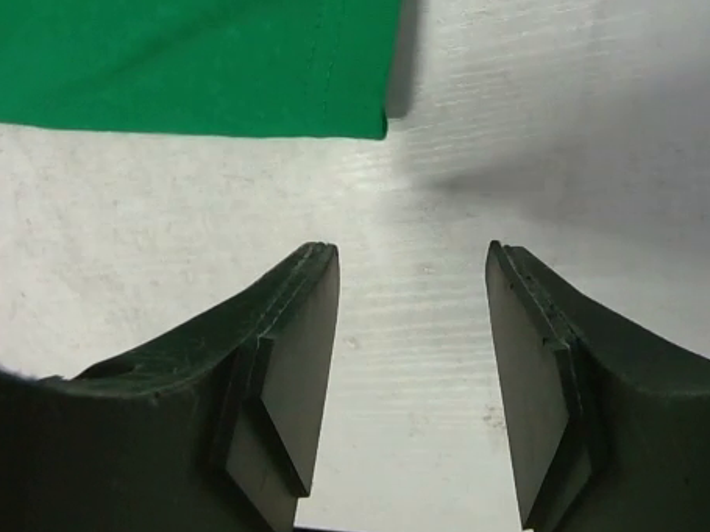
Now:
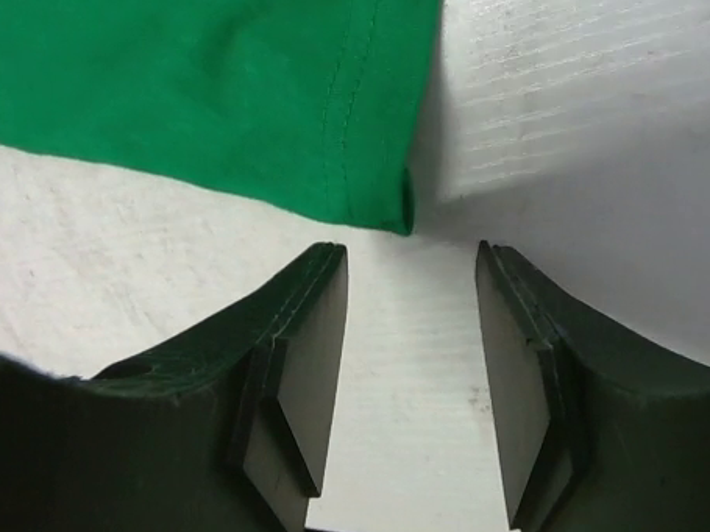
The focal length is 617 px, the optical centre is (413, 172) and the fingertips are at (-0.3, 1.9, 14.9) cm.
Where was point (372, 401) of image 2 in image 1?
[373, 397]
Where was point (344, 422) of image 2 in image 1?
[345, 418]
